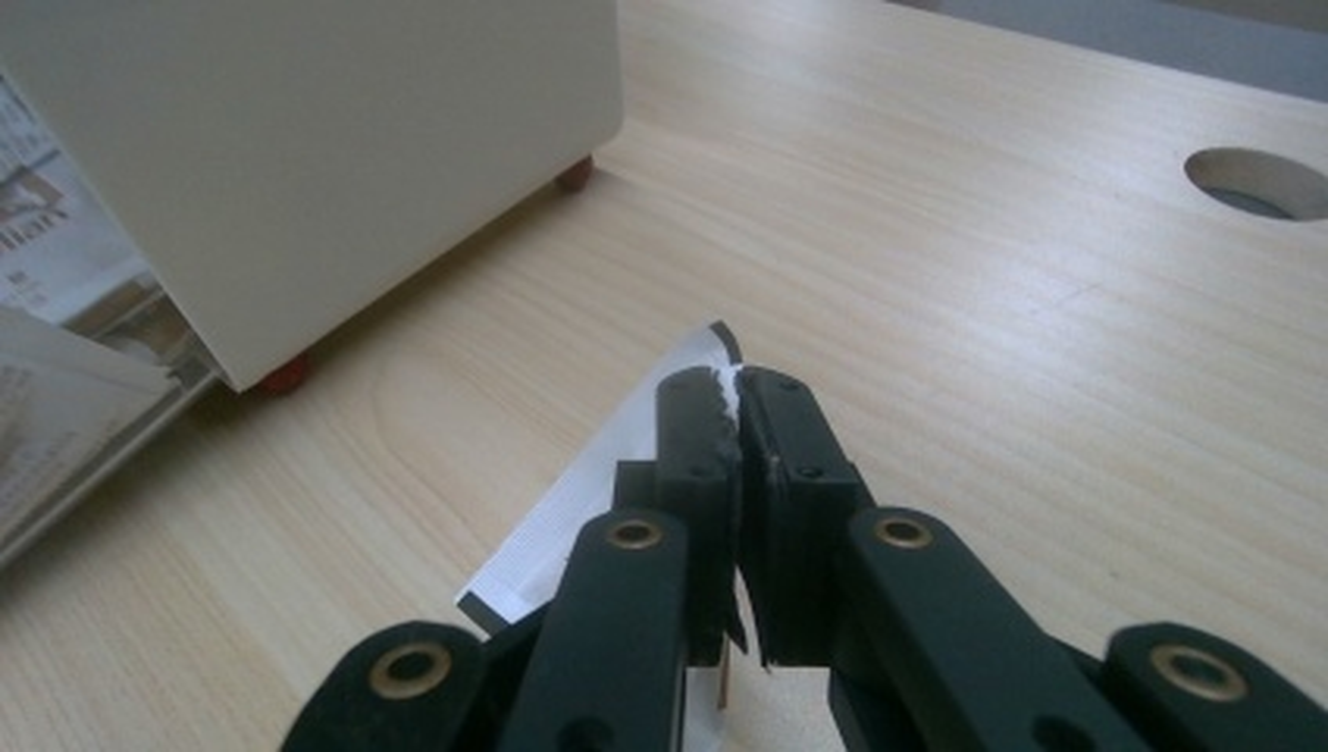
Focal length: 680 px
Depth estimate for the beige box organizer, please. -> 5.9 inches
